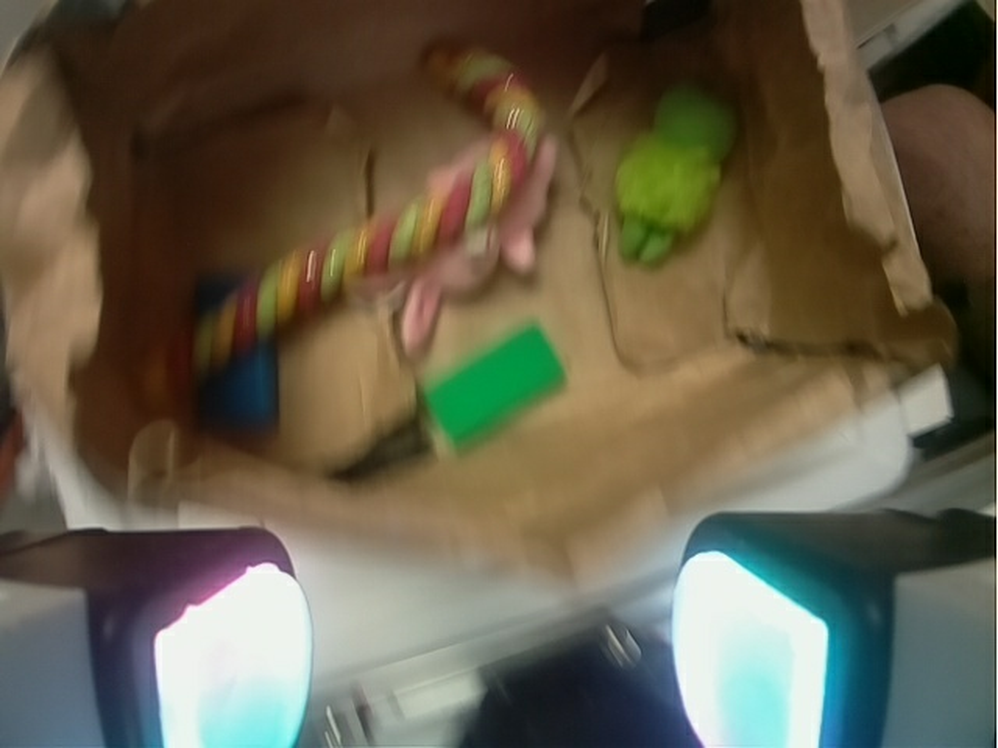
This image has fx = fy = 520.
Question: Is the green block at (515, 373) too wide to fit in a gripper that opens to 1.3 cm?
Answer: yes

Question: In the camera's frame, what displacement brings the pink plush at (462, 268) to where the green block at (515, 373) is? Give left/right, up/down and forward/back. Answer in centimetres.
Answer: right: 2.4 cm / down: 4.4 cm / forward: 1.7 cm

